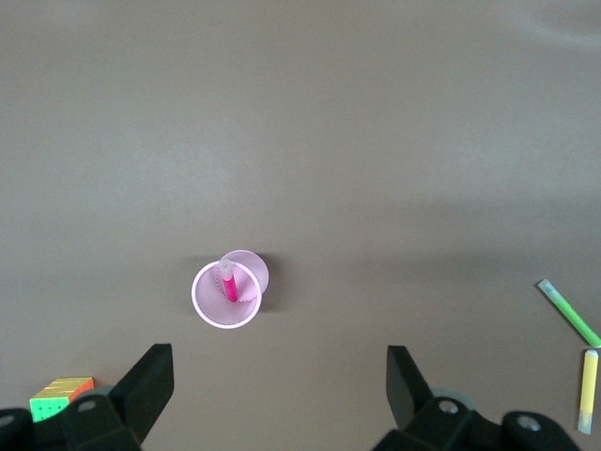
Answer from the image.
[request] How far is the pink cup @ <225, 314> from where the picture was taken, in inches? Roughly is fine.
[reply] 20
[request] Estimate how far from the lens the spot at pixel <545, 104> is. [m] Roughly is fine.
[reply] 0.51
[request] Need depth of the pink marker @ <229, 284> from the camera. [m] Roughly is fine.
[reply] 0.49
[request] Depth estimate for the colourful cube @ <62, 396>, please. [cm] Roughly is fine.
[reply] 53
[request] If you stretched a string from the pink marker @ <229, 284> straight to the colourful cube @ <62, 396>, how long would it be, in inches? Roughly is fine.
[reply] 12
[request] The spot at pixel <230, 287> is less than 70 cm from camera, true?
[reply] yes
